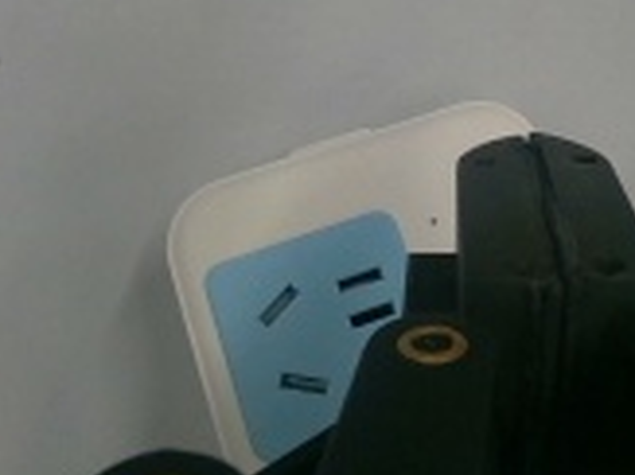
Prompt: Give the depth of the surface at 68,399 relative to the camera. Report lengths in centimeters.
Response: 17.7

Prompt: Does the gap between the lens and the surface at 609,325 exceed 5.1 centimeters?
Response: Yes.

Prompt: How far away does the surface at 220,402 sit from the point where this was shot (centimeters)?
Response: 14.5

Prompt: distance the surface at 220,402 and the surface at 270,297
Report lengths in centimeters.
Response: 1.9

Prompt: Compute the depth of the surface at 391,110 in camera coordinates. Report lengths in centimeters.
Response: 18.7

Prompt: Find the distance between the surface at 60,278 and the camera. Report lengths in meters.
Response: 0.182

